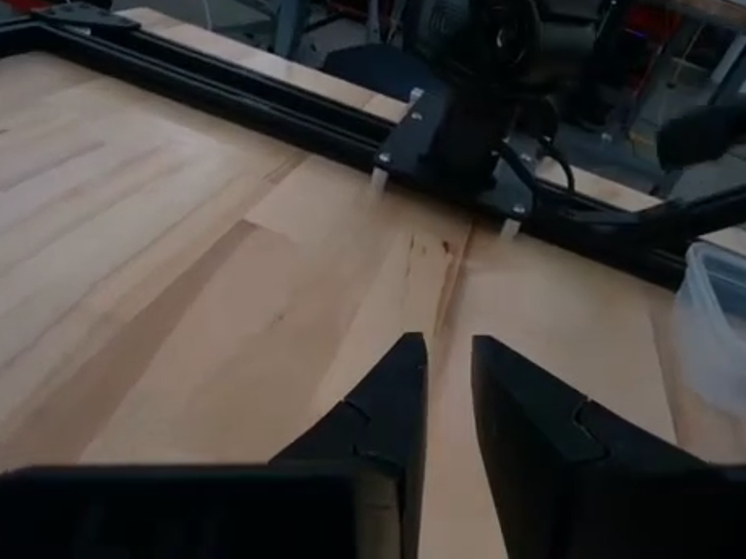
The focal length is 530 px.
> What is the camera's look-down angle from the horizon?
About 37°
